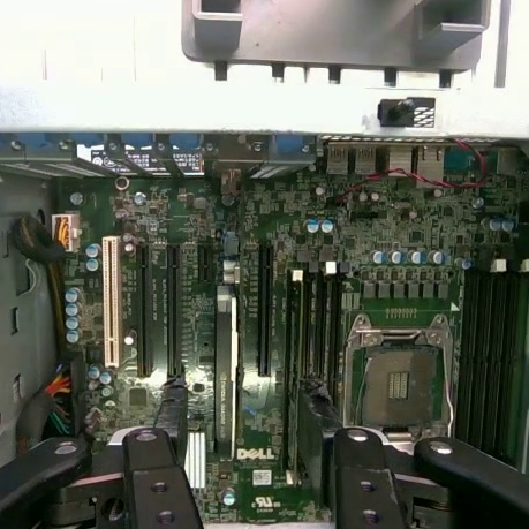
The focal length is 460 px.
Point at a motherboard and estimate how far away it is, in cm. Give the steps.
Position in the image: (280, 289)
Edges: (70, 348), (483, 321)
Apparent size = √((483 - 70)² + (348 - 321)²) = 414 px
Physical size ≈ 28.7 cm
Distance from the camera = focal length · physical size / apparent size = 460 · 28.7 / 414 = 31.9 cm
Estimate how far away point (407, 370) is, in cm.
31.6
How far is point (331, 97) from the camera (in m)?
0.151
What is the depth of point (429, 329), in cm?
31.3
